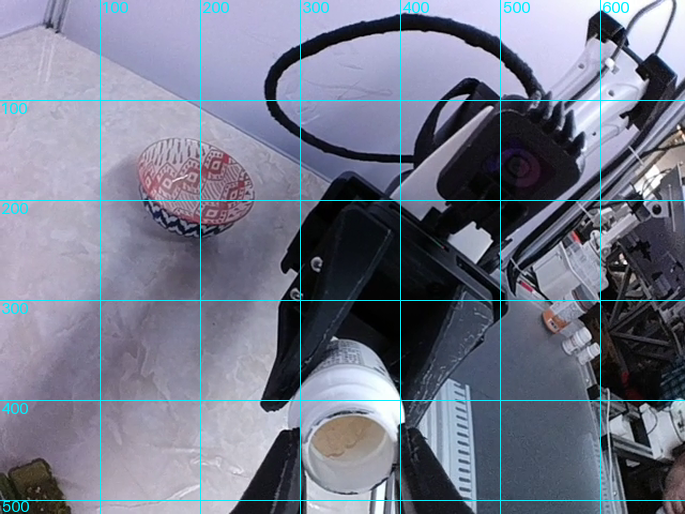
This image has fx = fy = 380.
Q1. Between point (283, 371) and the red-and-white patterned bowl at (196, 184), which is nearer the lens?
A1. Point (283, 371)

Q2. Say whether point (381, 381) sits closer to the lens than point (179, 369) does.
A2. Yes

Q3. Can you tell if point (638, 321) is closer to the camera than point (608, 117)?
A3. No

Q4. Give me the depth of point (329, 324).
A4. 4.6 in

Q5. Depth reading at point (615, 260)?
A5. 136.4 in

